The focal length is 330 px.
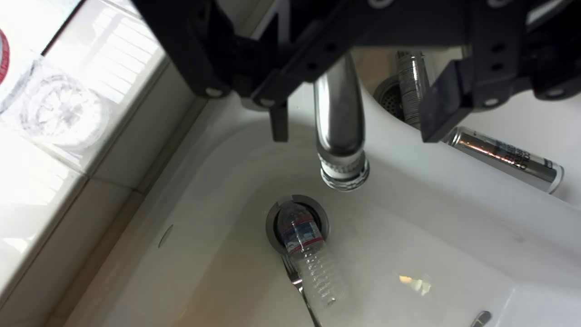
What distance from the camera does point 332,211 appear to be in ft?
1.32

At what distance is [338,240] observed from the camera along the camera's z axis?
0.40 metres

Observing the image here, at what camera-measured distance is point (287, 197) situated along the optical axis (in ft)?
1.32

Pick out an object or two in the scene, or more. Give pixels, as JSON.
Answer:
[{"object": "bottle", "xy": [302, 231]}, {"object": "spout", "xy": [340, 111]}]

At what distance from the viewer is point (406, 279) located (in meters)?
0.39

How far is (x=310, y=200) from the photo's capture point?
402mm
